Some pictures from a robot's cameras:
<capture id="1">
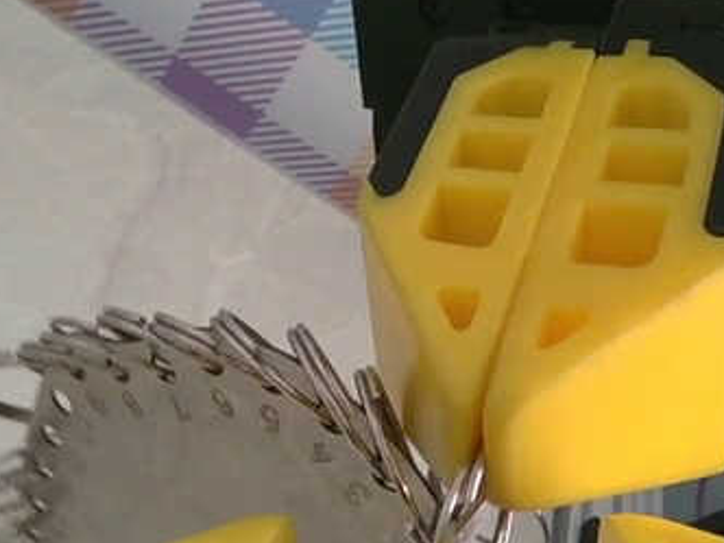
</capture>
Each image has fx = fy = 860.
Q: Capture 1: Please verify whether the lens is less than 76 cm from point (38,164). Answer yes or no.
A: Yes.
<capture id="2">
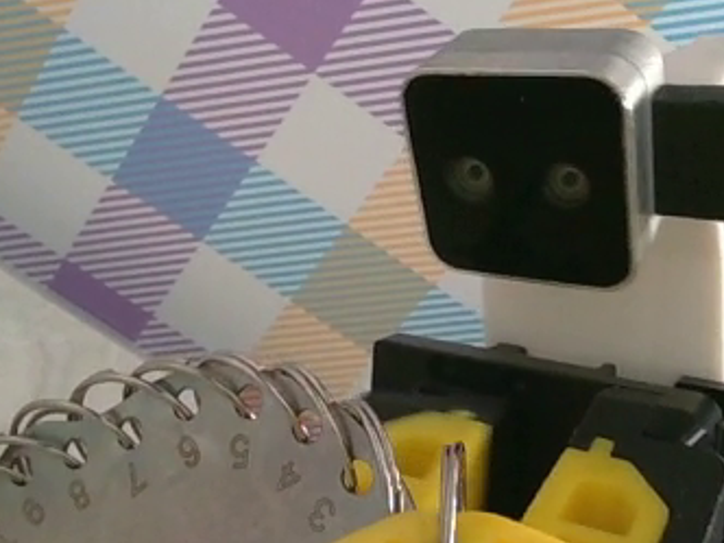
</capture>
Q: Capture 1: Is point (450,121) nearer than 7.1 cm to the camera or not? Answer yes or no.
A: No.
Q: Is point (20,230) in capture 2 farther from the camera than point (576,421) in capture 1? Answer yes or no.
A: Yes.
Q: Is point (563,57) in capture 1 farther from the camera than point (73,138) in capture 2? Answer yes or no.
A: No.
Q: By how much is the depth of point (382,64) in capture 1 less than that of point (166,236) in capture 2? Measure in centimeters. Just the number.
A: 57.1
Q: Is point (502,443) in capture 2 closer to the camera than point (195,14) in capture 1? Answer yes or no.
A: Yes.
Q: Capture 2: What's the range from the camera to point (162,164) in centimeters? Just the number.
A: 70.3
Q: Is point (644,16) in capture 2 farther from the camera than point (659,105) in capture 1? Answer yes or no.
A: Yes.
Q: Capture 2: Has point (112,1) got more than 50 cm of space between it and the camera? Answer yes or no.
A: Yes.
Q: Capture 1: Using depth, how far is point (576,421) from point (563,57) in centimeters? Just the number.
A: 5.7
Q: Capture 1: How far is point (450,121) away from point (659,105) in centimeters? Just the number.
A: 2.9
